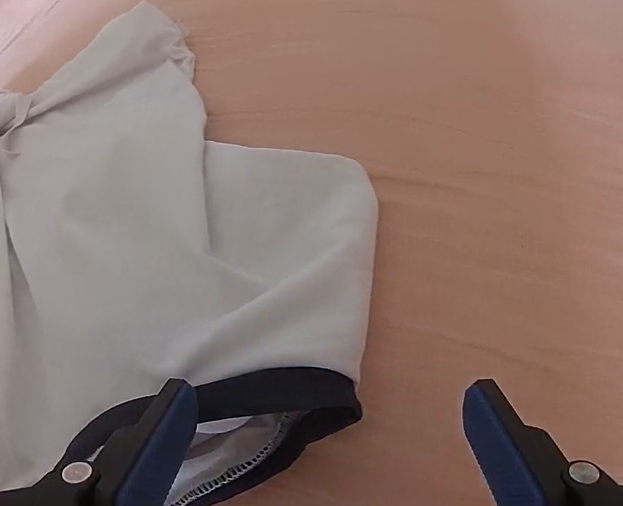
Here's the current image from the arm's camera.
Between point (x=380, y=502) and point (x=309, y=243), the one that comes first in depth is point (x=380, y=502).
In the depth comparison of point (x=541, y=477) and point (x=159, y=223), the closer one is point (x=541, y=477).
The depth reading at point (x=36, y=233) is 22.8 centimeters.
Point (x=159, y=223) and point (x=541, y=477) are 20.0 centimeters apart.
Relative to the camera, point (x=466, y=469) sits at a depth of 13.5 centimeters.
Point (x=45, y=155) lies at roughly 28.2 centimeters from the camera.
